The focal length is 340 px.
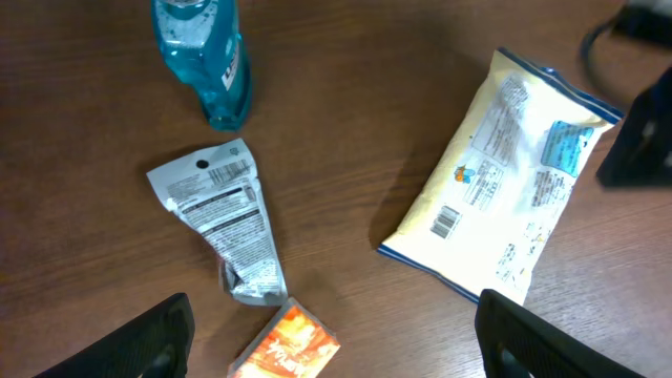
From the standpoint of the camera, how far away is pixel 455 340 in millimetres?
306

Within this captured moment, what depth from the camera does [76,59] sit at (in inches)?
10.92

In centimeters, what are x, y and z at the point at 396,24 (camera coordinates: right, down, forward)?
(5.8, -16.0, 32.9)

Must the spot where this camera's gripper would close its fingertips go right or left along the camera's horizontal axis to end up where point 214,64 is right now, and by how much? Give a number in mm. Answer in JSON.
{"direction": "left", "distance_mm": 64}

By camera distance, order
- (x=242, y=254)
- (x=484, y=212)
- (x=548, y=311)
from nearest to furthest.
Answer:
(x=242, y=254), (x=484, y=212), (x=548, y=311)

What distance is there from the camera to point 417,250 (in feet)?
0.953

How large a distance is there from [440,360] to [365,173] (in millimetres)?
180

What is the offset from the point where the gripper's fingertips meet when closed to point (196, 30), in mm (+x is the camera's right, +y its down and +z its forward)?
(-66, -110, 68)

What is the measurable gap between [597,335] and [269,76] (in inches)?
15.75

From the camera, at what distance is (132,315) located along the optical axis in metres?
0.265

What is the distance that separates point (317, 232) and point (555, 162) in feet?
0.723

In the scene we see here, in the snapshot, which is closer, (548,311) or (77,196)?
(77,196)

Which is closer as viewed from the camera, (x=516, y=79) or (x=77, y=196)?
(x=77, y=196)

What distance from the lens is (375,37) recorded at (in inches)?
12.73

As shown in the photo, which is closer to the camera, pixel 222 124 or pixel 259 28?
pixel 222 124

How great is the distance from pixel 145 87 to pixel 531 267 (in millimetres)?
368

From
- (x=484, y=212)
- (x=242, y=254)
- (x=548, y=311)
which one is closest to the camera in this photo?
(x=242, y=254)

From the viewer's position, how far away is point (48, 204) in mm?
263

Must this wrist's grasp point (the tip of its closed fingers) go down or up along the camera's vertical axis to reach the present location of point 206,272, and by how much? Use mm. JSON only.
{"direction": "down", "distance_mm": 34}

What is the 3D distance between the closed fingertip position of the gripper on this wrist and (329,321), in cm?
21.0

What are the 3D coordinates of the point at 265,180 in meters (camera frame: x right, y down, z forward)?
(-0.061, -0.008, 0.293)

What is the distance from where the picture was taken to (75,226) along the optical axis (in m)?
0.265

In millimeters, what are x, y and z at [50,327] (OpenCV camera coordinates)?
(-216, 104, 255)

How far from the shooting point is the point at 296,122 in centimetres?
30.2

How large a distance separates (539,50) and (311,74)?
24.2cm

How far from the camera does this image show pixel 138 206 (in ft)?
0.898

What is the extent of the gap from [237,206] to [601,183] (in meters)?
0.274
